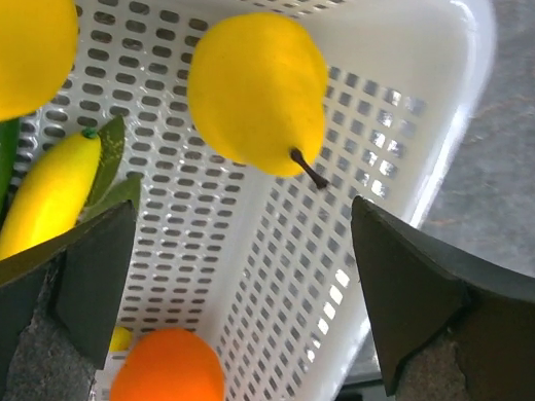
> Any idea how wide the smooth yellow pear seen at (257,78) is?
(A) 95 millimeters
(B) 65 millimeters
(B)
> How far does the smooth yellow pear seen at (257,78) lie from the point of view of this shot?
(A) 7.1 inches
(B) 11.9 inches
(A)
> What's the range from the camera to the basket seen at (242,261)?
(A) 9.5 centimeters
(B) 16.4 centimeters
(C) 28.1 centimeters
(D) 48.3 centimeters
(C)
